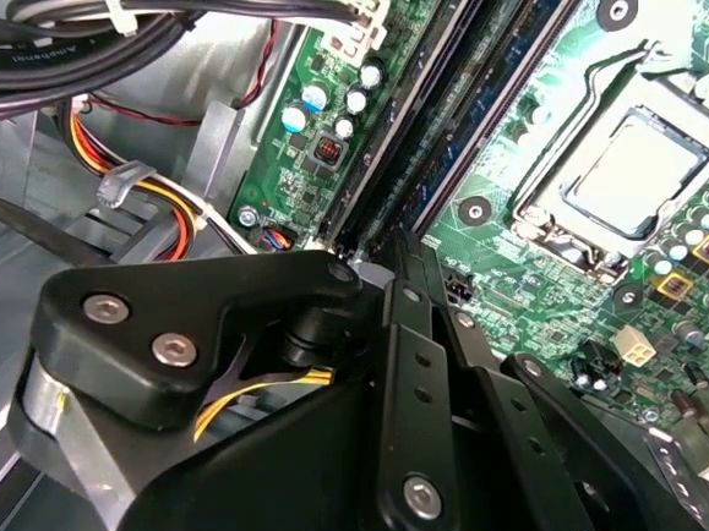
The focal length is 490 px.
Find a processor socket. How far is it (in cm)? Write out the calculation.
Pixel: (641, 146)
Endpoints: (569, 262), (676, 86)
Size in pixels = √((676 − 569)² + (262 − 86)²) = 206 px
Physical size ≈ 6.7 cm
Distance from the camera = focal length × physical size ÷ size in pixels = 490 × 6.7 ÷ 206 = 15.9 cm
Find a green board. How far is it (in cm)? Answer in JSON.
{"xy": [535, 306], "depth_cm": 20.1}
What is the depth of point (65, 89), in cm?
11.0
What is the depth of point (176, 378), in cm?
7.0
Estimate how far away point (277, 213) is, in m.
0.184
